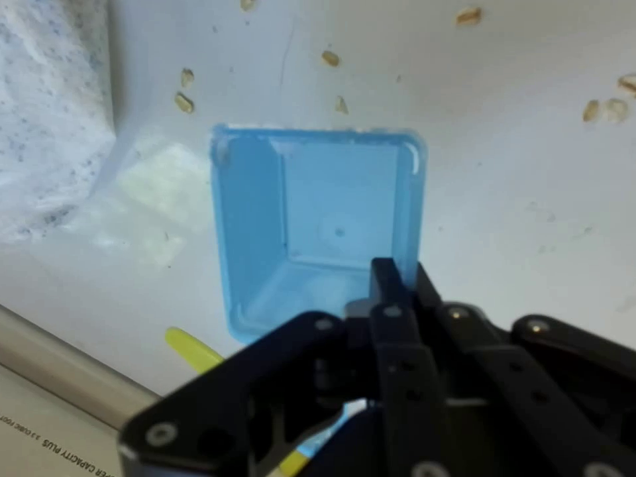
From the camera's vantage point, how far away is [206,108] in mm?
223

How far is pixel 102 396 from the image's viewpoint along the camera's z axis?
32.3cm

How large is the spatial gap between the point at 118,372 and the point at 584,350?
0.291 meters

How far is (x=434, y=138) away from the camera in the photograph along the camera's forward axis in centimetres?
21.3

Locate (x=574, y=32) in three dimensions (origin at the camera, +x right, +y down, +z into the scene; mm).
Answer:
(97, -78, 187)

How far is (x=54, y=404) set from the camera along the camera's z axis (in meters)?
0.310

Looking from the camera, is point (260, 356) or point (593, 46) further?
point (593, 46)

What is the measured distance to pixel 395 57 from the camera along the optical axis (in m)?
0.201

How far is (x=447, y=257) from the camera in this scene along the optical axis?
0.776 ft

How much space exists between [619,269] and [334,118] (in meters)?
0.147

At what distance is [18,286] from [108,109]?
154 mm

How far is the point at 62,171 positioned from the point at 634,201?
0.847 feet

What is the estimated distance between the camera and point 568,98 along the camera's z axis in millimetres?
198

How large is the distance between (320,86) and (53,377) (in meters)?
0.263

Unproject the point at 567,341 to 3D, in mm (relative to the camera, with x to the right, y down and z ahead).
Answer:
(58, 24, 114)

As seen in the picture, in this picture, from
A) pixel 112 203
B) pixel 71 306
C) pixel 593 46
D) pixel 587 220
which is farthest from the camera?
pixel 71 306

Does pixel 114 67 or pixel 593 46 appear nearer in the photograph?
pixel 593 46

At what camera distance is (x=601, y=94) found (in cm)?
19.5

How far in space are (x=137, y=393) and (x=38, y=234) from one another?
5.03 inches

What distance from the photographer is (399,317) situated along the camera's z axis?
12.5 centimetres

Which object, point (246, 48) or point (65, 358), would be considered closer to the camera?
point (246, 48)

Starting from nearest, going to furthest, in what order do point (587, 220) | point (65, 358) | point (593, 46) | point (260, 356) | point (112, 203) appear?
point (260, 356), point (593, 46), point (587, 220), point (112, 203), point (65, 358)

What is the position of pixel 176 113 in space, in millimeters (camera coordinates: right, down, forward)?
(-66, -59, 226)
